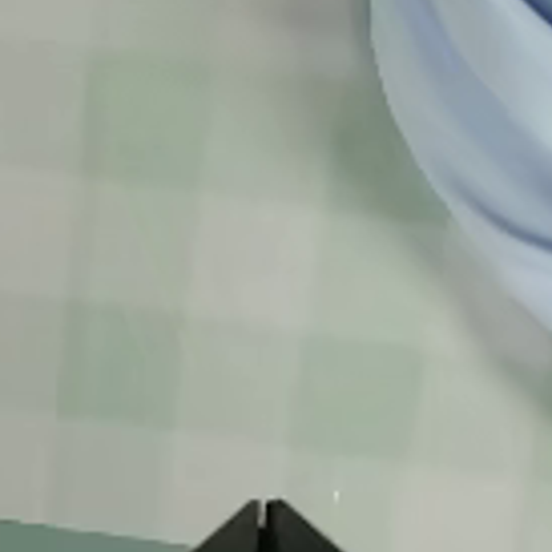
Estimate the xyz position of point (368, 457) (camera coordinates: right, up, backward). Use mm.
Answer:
(32, -62, -312)

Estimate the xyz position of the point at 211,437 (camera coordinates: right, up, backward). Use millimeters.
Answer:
(-22, -55, -312)

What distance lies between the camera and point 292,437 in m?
0.31

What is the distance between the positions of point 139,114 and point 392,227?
89mm

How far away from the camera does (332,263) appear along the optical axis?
0.30 meters

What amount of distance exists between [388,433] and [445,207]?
77mm

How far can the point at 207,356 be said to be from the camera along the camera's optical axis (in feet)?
1.01

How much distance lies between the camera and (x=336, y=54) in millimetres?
293

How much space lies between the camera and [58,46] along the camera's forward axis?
11.58 inches

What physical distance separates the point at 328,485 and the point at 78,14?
174mm

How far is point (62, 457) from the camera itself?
1.031 feet

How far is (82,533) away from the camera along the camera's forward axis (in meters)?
0.32

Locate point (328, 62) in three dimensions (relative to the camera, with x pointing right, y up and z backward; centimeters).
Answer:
(1.6, 6.6, -29.3)

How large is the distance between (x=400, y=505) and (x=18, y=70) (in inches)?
7.52

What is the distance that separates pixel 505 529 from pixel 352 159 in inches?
5.40

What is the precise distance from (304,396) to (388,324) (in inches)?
1.47

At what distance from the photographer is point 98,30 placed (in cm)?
29.3

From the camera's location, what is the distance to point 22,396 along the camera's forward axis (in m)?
0.31
